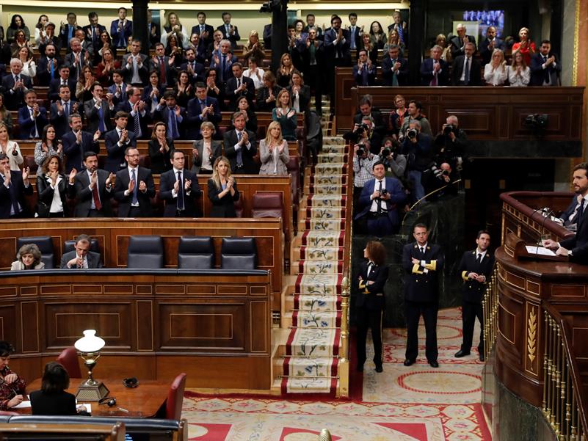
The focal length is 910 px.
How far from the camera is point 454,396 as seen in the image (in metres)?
7.59

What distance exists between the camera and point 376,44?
562 inches

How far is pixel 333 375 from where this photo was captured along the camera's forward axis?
7797mm

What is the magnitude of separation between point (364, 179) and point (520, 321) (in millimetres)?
5138

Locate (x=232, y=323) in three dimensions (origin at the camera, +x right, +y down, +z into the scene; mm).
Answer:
(-517, 868, 7609)

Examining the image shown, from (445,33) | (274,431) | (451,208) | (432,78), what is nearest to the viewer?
(274,431)

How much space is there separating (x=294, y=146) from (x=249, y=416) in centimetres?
414

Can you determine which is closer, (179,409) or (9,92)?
(179,409)

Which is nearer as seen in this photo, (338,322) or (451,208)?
(338,322)

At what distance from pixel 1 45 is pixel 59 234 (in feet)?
22.2

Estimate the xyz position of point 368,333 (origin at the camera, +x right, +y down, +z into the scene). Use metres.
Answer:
(0.81, 1.23, 9.82)

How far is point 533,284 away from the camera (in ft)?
17.5

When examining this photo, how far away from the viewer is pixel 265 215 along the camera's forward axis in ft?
29.7

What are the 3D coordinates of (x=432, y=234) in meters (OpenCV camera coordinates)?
(1.59, 0.16, 10.36)

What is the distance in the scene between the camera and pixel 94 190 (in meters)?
9.03

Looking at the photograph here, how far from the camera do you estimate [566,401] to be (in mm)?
5020

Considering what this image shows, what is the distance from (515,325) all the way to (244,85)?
6.82m

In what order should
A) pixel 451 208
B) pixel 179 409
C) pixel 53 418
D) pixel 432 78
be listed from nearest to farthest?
pixel 53 418
pixel 179 409
pixel 451 208
pixel 432 78

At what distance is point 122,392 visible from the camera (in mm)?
5870

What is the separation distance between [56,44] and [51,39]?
34cm

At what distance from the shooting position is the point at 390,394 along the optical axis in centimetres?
769

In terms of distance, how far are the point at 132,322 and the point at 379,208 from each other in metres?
3.30

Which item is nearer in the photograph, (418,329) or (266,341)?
(266,341)
